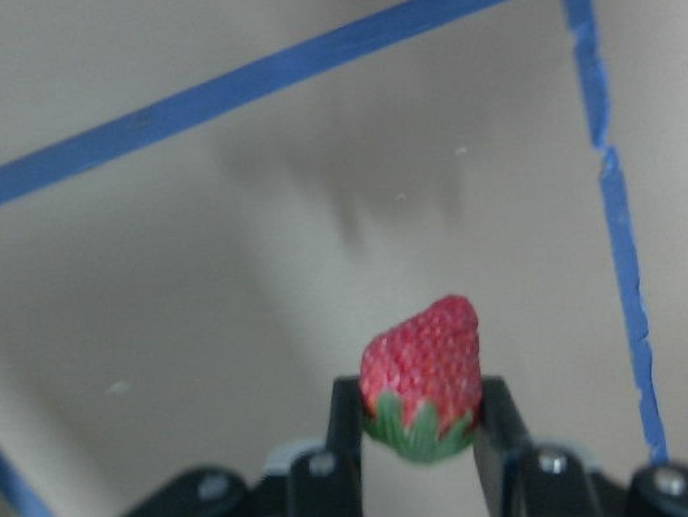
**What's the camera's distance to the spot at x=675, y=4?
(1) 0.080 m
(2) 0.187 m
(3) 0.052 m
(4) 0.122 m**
(2) 0.187 m

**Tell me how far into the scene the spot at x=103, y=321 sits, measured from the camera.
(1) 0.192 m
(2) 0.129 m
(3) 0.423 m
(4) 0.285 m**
(1) 0.192 m

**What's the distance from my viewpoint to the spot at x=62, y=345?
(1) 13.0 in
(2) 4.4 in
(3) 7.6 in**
(3) 7.6 in

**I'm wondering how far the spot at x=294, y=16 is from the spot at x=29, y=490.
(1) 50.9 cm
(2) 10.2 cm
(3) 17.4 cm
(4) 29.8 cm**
(3) 17.4 cm

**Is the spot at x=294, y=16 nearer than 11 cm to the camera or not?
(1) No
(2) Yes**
(1) No

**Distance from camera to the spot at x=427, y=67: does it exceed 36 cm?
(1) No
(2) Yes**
(1) No

